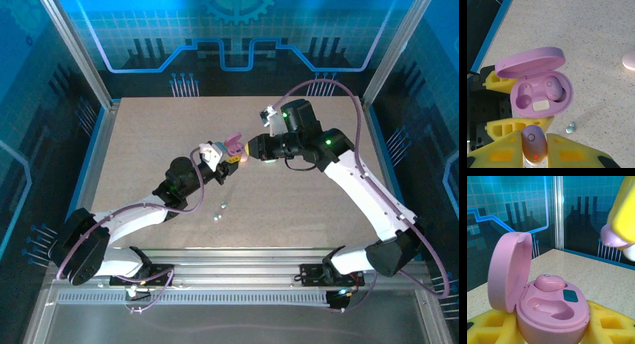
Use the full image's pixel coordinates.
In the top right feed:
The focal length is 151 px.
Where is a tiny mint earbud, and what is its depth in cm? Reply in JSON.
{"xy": [570, 127], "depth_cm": 37.5}
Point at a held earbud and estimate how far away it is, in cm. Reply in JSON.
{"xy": [533, 142], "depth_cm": 8.3}
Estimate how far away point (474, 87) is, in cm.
16.1
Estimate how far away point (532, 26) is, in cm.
55.5
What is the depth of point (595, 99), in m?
0.365
